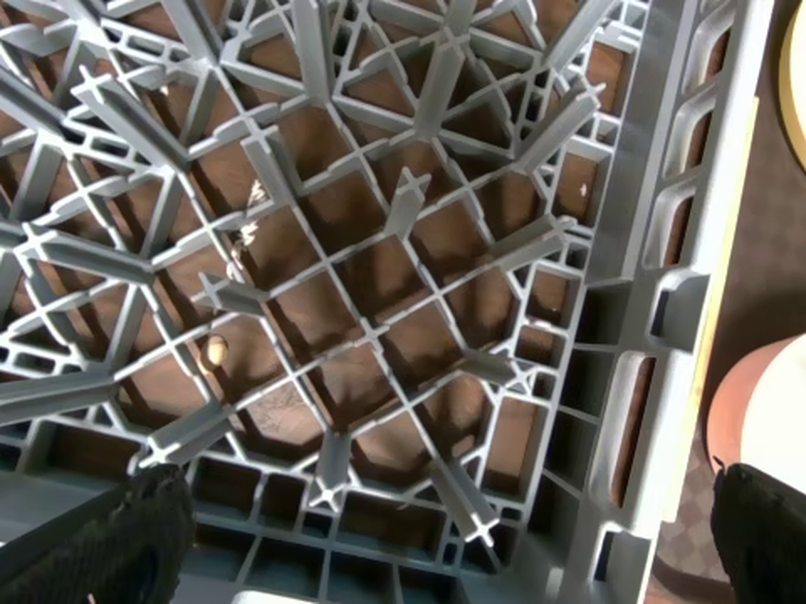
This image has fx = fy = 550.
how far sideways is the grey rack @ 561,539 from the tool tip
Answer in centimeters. 5.1 cm right.
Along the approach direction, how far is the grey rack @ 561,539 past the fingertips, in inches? 4.0 in.
